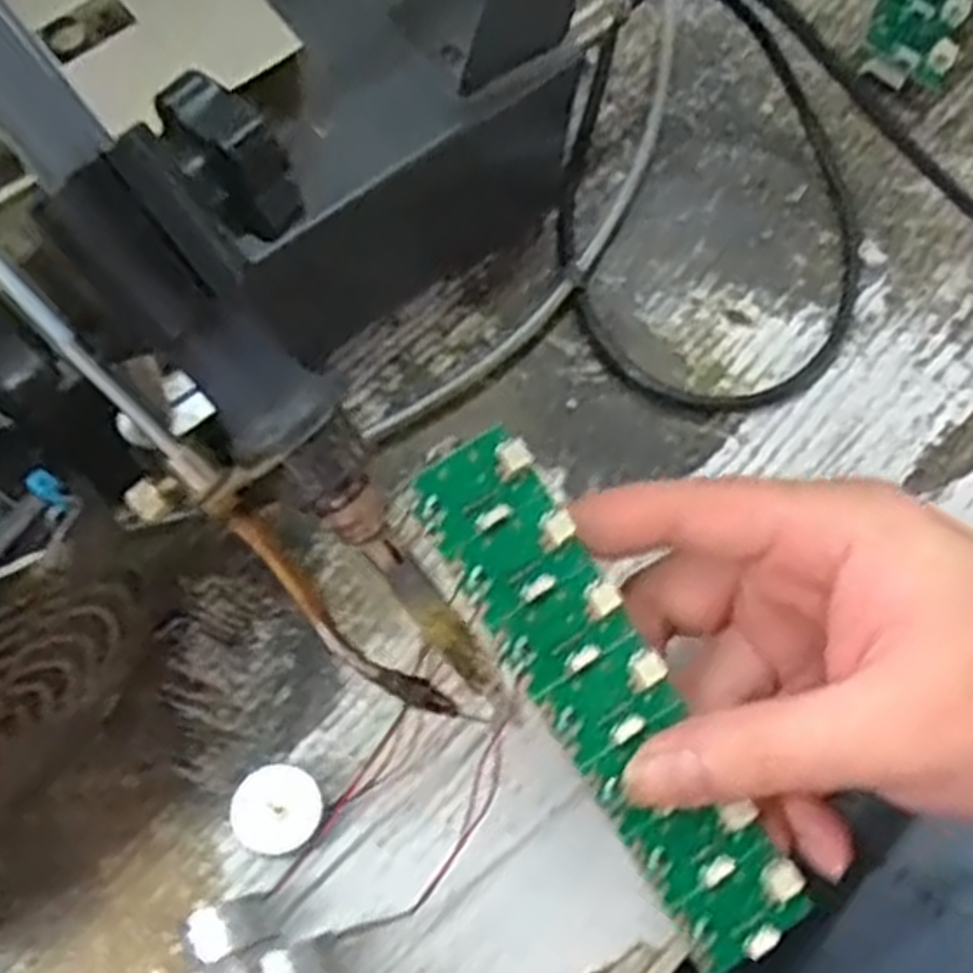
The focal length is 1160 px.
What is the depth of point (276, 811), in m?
0.304
